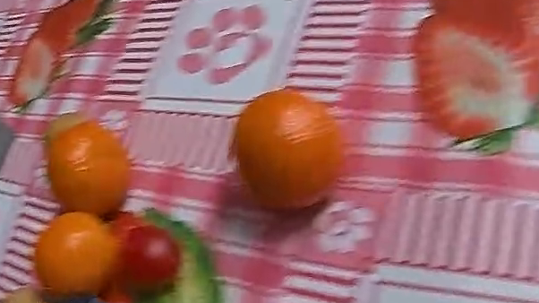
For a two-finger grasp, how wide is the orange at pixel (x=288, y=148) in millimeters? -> 35 mm
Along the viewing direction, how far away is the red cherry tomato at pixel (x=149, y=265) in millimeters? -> 183 mm
